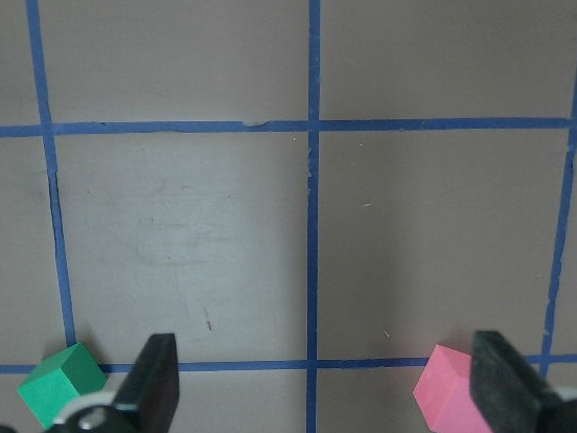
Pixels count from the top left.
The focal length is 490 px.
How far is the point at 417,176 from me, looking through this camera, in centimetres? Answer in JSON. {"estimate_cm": 45.3}
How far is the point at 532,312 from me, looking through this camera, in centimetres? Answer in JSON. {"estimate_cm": 48.4}
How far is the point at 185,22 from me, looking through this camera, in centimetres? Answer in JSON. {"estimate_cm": 42.0}
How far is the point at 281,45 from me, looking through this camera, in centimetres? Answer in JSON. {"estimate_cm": 42.6}
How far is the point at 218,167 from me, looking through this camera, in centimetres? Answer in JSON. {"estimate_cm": 44.8}
